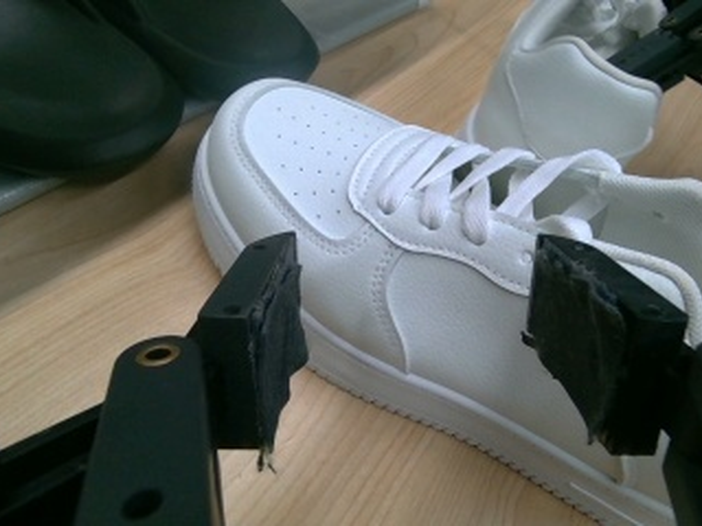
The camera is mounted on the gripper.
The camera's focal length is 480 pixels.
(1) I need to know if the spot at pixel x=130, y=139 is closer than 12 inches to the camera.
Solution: yes
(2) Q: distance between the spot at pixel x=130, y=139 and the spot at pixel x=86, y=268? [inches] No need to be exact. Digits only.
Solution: 2
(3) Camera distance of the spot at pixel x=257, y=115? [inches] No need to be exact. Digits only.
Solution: 7
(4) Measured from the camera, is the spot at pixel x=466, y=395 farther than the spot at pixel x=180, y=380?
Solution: yes
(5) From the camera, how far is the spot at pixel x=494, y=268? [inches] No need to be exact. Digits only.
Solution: 6
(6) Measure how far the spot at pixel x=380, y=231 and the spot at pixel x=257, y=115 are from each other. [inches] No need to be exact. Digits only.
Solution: 3
